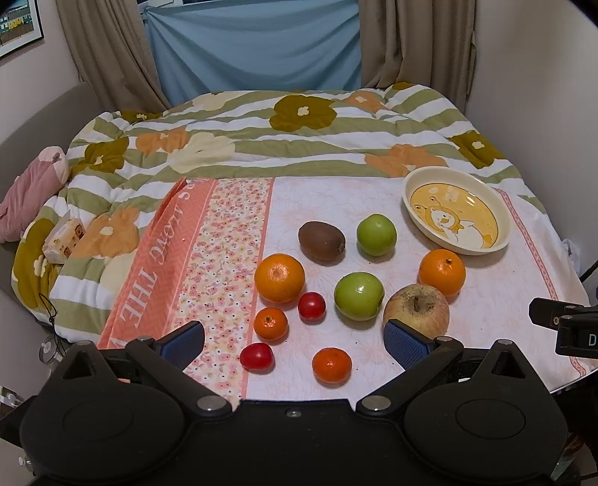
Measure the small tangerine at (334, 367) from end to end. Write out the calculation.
Real span: about 4.0 cm
Opposite edges: (311, 367), (352, 367)
Span in the image = 352 - 311 = 41 px
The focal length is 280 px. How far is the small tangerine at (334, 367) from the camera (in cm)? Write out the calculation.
Distance from the camera = focal length * real span / span in the image = 280 * 4.0 / 41 = 27.3 cm
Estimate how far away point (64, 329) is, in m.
0.52
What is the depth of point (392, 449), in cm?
4.5
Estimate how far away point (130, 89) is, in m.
1.15
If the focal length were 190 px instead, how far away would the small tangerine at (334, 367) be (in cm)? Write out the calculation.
Distance from the camera = focal length * real span / span in the image = 190 * 4.0 / 41 = 18.5 cm
